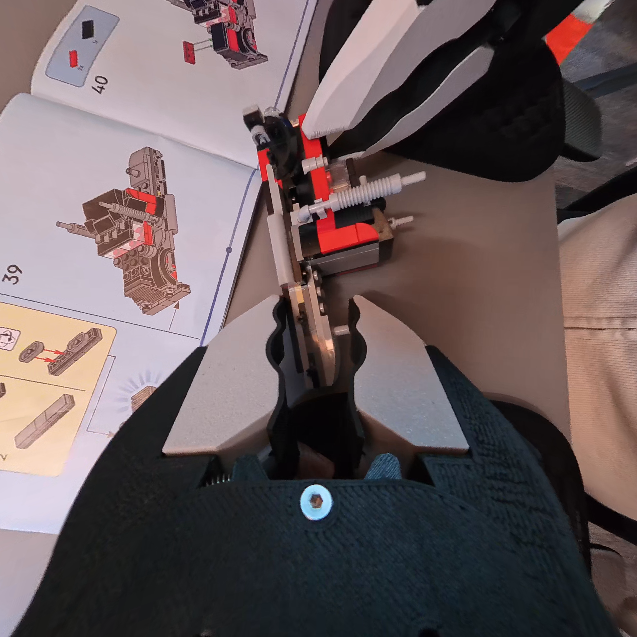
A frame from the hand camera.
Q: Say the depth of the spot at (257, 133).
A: 13.0 centimeters.
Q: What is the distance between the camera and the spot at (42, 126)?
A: 13.9 centimeters.
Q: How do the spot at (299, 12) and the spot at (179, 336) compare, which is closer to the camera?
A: The spot at (179, 336).
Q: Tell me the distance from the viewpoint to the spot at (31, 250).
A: 13.0 centimeters.
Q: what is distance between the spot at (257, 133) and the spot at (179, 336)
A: 10.8 centimeters.
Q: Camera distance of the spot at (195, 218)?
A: 14.7 centimeters.
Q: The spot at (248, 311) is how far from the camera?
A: 11.1 centimeters.
